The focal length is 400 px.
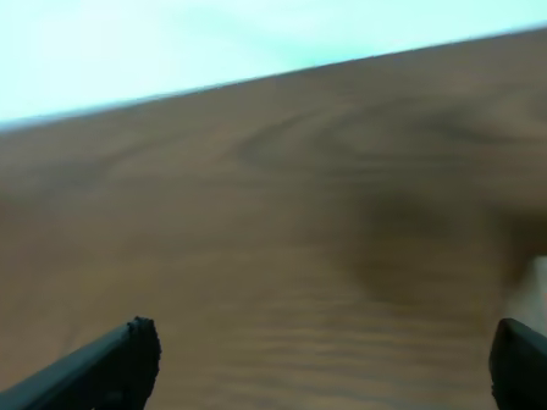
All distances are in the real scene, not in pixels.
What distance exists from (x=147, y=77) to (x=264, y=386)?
36.4 cm

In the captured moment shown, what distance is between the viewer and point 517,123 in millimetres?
332

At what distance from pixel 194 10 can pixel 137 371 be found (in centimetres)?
37.1

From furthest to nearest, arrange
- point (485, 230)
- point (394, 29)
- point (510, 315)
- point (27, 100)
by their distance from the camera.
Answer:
point (27, 100) > point (394, 29) > point (485, 230) > point (510, 315)

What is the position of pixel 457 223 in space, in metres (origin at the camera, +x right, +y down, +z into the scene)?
(0.151, 0.016, 0.312)

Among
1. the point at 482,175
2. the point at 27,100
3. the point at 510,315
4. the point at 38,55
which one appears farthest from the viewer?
the point at 27,100

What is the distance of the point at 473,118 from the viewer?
0.349 m

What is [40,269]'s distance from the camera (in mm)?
433

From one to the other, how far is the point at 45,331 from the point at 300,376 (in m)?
0.252

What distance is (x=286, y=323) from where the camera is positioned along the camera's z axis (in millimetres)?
323

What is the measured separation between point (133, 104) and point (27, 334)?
0.274m

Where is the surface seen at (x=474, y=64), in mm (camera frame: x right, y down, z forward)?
(201, -141, 374)

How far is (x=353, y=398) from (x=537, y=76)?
13.00 inches

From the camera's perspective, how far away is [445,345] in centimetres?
27.7

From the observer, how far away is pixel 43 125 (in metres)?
0.542

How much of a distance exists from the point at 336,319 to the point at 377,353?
0.041 m

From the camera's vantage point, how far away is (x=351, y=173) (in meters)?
0.365

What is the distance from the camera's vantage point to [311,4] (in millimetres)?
362

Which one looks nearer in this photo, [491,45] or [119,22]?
[491,45]

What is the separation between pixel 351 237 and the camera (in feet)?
1.107

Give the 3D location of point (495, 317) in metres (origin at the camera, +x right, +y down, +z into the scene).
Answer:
(0.162, 0.083, 0.273)

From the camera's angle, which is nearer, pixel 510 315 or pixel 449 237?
pixel 510 315

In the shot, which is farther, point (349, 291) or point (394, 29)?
point (394, 29)
